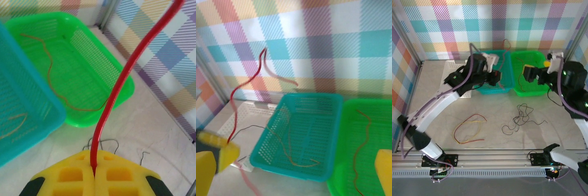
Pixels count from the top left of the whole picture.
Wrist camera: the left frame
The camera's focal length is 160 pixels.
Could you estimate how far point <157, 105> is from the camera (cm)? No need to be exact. 63 cm
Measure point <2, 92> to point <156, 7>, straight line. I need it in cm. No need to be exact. 60 cm
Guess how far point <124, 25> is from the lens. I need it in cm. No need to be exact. 72 cm
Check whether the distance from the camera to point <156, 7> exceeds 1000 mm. no
